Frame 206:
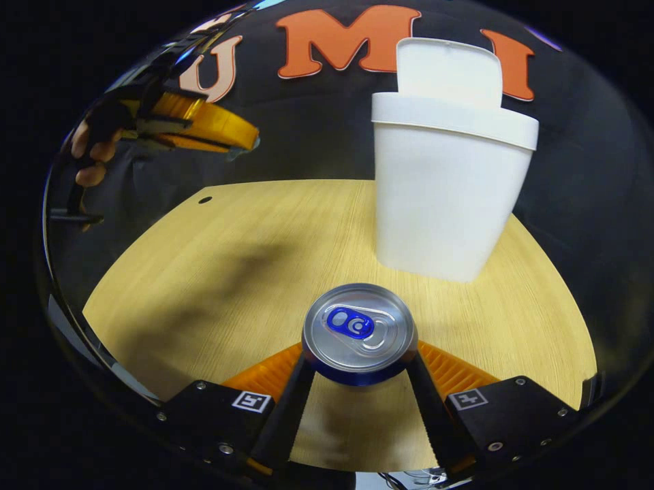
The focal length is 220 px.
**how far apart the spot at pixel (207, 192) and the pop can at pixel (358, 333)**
Around 33.6 in

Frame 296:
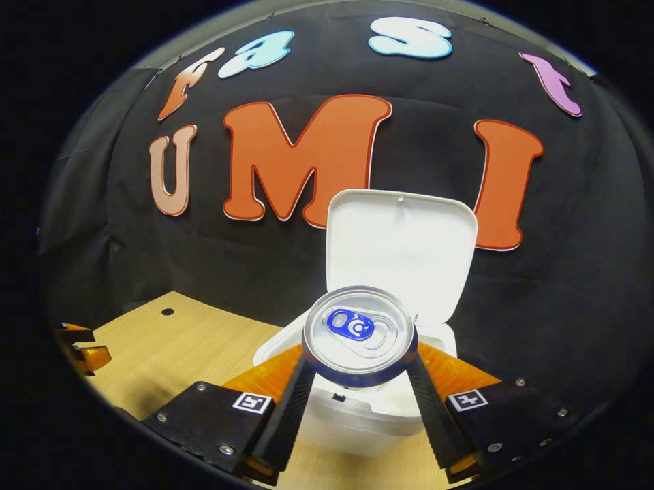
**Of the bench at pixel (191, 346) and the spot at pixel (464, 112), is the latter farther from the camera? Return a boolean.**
False

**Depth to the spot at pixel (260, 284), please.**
Around 21.8 in

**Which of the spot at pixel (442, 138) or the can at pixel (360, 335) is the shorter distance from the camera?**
The can at pixel (360, 335)

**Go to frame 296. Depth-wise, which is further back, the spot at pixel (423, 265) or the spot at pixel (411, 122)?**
The spot at pixel (411, 122)

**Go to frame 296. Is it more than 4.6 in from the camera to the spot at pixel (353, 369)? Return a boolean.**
False

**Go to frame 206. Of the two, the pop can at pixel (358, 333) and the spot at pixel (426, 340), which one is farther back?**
The spot at pixel (426, 340)

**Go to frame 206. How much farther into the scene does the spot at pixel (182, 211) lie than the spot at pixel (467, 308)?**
Around 15.9 in

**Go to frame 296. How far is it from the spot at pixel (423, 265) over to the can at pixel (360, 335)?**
Around 7.2 in

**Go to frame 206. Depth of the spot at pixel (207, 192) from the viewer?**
Around 29.2 in

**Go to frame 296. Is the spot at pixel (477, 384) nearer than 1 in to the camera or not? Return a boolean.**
False

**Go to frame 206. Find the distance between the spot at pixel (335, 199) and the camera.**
Around 21.2 in

